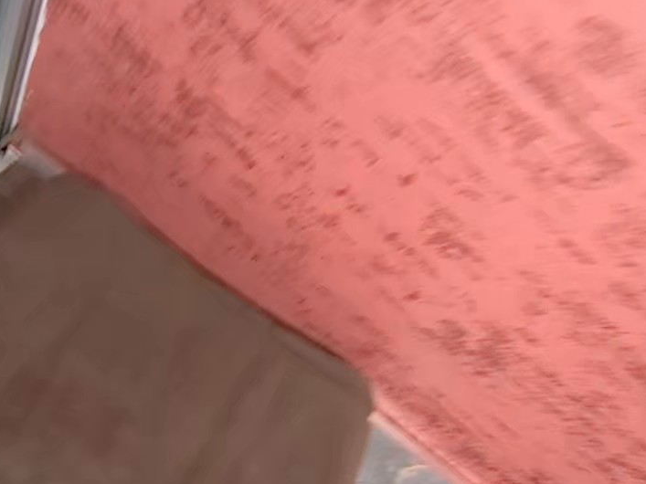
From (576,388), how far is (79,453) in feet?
1.278

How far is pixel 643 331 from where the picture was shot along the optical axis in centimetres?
47.4

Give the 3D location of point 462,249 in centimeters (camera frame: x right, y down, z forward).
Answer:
(10.2, 0.9, 48.3)

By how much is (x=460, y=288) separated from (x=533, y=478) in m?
0.215

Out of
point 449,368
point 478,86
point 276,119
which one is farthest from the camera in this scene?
point 449,368

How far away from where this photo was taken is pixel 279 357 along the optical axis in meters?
0.506

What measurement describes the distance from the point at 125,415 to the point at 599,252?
343mm

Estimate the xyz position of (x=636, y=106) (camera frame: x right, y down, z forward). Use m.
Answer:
(0.179, -0.070, 0.399)

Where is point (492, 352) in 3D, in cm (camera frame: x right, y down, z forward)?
(13.7, 8.9, 52.5)

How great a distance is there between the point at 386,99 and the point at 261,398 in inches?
8.91

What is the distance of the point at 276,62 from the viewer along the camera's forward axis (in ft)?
1.479

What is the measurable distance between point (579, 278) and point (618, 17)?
6.46 inches

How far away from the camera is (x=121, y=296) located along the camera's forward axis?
0.452 meters

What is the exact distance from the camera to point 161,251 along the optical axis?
19.46 inches

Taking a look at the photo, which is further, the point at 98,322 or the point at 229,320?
the point at 229,320

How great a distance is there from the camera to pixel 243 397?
468mm

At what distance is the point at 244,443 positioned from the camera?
0.447m

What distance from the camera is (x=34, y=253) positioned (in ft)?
1.365

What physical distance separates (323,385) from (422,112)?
216mm

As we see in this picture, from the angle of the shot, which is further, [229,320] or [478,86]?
[229,320]

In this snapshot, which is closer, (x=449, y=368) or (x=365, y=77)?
(x=365, y=77)

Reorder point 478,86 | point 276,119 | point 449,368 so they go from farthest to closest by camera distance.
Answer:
point 449,368, point 276,119, point 478,86

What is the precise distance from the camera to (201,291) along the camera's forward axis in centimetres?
50.1
